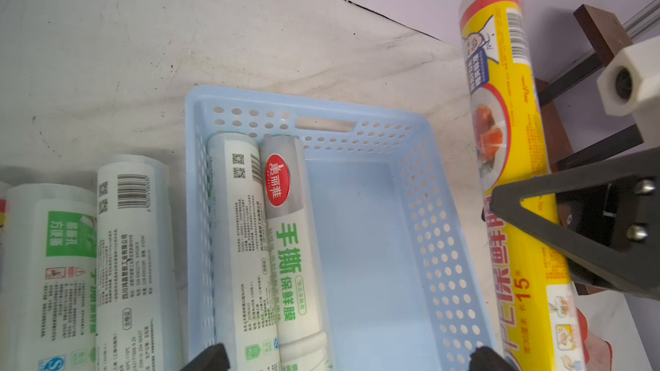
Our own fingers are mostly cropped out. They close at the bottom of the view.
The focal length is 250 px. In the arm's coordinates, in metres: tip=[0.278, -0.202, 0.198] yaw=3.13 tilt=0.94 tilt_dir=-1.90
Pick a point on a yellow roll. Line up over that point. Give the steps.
Yellow roll: at (504, 152)
Spot straight below the gripper: (288, 346)
Gap right in the image ≈ 0.104 m
Gap up in the image ≈ 0.112 m
Image right, in the arm's axes = (cos(yaw), sin(yaw)) = (cos(3.13), sin(3.13)) = (-1.000, 0.012)
Image up, in the arm's axes = (-sin(yaw), cos(yaw)) = (-0.012, -1.000)
Move = gap right × image right + gap up × image up = 0.104 × (-1.000, 0.012) + 0.112 × (-0.012, -1.000) = (-0.105, -0.111) m
Goal = tip + move = (0.278, -0.202) + (-0.105, -0.111) = (0.173, -0.313) m
Length of the move = √((-0.105)² + (-0.111)²) = 0.153 m
Already lined up (within 0.02 m)? 0.153 ≥ 0.02, so no
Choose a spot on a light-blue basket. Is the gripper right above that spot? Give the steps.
Light-blue basket: at (310, 102)
Spot straight below the gripper: (288, 346)
Gap right in the image ≈ -0.009 m (measured parallel to the ground, though from here the point appears right of the landing spot)
Gap up in the image ≈ 0.200 m
Image right, in the arm's axes = (cos(yaw), sin(yaw)) = (cos(3.13), sin(3.13)) = (-1.000, 0.012)
Image up, in the arm's axes = (-sin(yaw), cos(yaw)) = (-0.012, -1.000)
Move = gap right × image right + gap up × image up = -0.009 × (-1.000, 0.012) + 0.200 × (-0.012, -1.000) = (0.007, -0.200) m
Goal = tip + move = (0.278, -0.202) + (0.007, -0.200) = (0.285, -0.402) m
Length of the move = √(0.007² + (-0.200)²) = 0.200 m
Lined up (within 0.02 m)? 0.200 ≥ 0.02, so no
